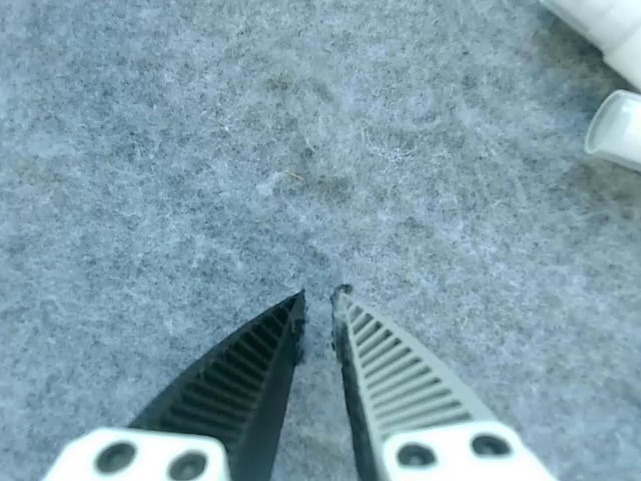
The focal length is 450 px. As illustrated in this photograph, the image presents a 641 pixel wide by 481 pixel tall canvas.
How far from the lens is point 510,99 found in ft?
0.43

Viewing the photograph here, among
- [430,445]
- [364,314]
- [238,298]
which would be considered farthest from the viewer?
[238,298]

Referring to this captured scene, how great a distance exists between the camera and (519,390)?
127 millimetres

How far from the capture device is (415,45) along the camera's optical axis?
0.14 m

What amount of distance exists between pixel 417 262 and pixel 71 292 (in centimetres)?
10.7

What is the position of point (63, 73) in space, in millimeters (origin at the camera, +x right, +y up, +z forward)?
(-83, 54, 146)

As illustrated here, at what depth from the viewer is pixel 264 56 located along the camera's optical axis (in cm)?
13.9

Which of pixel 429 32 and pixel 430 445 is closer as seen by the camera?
pixel 430 445

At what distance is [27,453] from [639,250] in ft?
0.63

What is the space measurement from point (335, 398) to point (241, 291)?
0.04 meters

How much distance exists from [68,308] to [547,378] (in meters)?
0.14

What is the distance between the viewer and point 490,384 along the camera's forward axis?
0.13m

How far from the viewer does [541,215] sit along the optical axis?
0.13 metres

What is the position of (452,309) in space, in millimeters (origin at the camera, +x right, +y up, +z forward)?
(38, -20, 130)

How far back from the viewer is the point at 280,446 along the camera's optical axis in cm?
13.2

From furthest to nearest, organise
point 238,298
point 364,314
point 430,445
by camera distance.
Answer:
point 238,298 > point 364,314 > point 430,445

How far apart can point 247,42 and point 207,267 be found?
7.0 centimetres

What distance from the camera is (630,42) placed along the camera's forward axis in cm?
11.4

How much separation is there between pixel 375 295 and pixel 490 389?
4.1 centimetres

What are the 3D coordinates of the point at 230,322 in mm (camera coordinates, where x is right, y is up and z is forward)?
(-27, -25, 136)

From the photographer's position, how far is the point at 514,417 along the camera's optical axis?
0.414 ft

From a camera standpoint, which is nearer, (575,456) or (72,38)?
(575,456)
